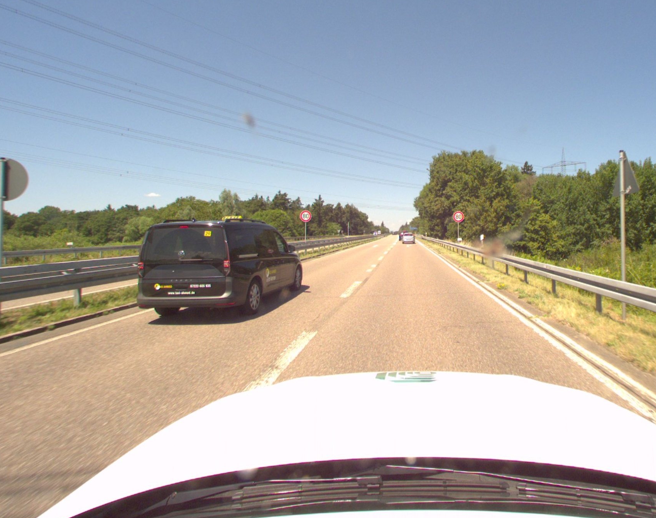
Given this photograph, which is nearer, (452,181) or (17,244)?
(17,244)

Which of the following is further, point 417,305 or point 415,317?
point 417,305

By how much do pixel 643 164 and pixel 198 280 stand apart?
6961cm

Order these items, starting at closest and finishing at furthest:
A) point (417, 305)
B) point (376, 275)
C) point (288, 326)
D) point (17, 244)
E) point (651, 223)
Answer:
point (288, 326) < point (417, 305) < point (376, 275) < point (17, 244) < point (651, 223)

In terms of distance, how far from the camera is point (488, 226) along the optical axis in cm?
3254

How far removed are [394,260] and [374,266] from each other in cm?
323

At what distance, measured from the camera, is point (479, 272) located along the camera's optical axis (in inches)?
503

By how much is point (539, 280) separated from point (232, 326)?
8.80 m

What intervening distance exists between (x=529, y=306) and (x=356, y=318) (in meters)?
3.48

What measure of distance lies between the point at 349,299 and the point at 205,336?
3591 mm

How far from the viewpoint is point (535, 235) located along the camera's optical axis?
134ft

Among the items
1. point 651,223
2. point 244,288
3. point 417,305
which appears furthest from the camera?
point 651,223

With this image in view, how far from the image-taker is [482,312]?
6.77 meters

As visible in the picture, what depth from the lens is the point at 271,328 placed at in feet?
21.2

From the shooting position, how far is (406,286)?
10.4 m

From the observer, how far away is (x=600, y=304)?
675cm

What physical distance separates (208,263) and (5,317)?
4336 millimetres

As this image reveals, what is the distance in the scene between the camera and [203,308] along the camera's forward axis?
5739mm

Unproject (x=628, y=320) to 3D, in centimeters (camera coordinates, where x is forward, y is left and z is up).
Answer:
(516, -469, -98)

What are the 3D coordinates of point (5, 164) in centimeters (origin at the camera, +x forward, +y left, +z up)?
(767, 547, 168)

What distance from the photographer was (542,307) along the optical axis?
6637 mm

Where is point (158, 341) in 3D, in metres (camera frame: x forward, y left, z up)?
(6.16, 2.37, -1.15)

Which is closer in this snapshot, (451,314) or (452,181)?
(451,314)
